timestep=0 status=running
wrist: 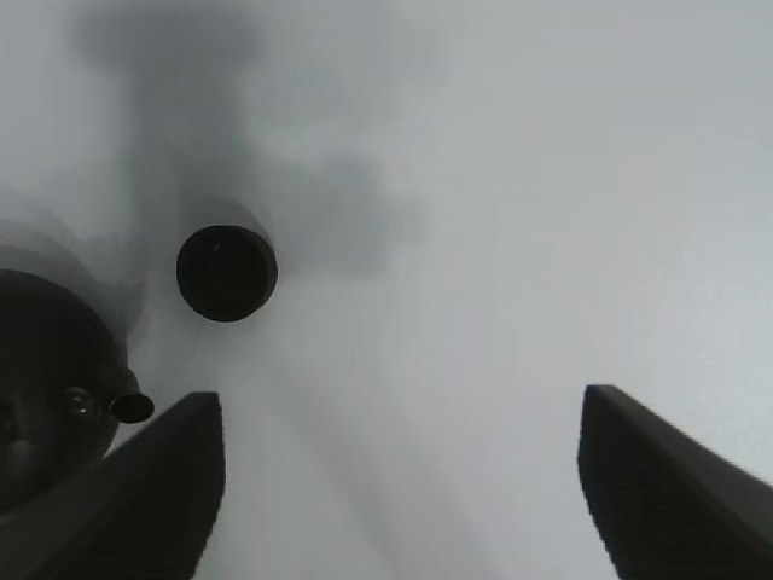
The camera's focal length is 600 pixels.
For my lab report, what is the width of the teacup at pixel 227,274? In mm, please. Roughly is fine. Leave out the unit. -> 50
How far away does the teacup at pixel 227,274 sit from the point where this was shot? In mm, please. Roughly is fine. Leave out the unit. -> 313
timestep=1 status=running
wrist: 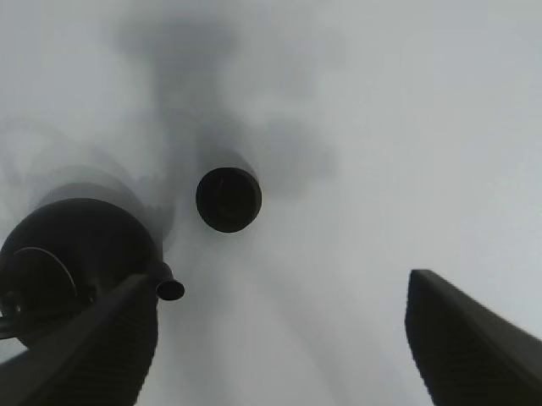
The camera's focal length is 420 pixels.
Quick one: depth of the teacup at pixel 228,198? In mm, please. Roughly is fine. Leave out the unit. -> 324
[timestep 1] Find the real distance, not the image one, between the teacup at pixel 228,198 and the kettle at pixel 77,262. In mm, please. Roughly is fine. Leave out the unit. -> 112
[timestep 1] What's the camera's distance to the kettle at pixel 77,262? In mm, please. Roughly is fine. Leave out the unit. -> 276
